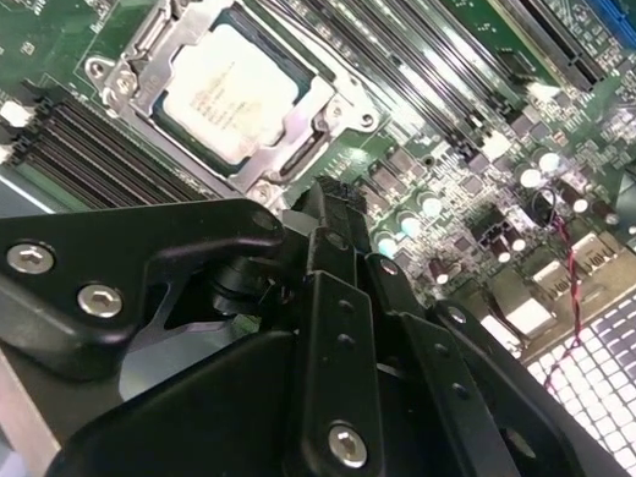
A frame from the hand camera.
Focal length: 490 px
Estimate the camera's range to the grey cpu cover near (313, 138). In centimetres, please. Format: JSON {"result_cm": 19.7}
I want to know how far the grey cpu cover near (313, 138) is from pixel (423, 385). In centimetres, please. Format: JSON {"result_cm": 13.3}
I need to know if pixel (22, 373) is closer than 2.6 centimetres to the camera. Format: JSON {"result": false}
